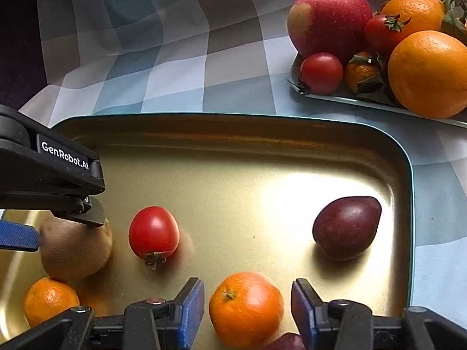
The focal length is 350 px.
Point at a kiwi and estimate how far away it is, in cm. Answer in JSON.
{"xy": [77, 251], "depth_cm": 19.5}
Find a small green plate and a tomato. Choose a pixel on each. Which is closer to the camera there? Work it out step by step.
Small green plate: at (383, 101), depth: about 23.2 cm
Tomato: at (153, 233), depth: about 19.5 cm
Depths: 19.5 < 23.2
Answer: tomato
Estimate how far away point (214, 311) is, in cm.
17.0
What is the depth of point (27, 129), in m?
0.119
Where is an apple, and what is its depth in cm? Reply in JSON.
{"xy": [329, 22], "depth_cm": 22.3}
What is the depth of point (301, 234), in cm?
20.5
